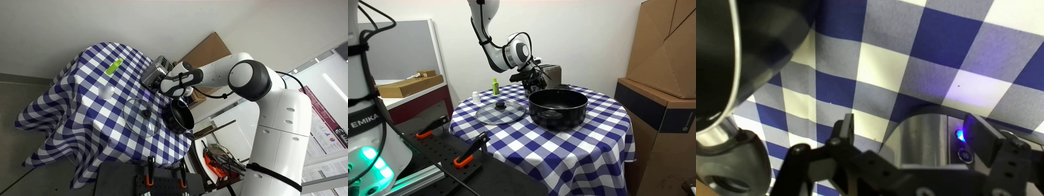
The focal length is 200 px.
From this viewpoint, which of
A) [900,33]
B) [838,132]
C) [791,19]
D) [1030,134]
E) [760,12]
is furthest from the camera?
[1030,134]

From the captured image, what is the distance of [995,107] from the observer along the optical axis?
6.92 inches

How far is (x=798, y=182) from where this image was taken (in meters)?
0.09

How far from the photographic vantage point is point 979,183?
0.285ft

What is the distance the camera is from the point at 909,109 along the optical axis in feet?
0.66

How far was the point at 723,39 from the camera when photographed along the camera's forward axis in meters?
0.20

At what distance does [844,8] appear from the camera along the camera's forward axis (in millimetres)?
157

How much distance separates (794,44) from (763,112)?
172 millimetres

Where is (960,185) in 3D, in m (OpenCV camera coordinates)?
(0.039, 0.037, 0.086)

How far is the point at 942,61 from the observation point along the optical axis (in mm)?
163

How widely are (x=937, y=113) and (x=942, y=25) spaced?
0.230 feet

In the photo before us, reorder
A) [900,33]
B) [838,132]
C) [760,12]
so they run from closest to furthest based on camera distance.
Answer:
[760,12], [838,132], [900,33]

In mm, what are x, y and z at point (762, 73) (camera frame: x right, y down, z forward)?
(-60, -14, 111)

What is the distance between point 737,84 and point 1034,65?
191mm

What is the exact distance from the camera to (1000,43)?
14.5cm

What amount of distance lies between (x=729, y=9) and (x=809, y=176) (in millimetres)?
180

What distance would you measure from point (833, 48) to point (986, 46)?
0.12 metres

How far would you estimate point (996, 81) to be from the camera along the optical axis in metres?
0.16

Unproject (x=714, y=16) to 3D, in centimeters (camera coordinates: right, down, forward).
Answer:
(-14.9, -7.9, 19.2)

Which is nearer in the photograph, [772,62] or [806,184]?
[806,184]

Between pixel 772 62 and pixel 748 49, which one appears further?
pixel 772 62

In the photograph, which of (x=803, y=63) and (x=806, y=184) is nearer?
(x=806, y=184)

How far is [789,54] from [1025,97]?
7.32 inches
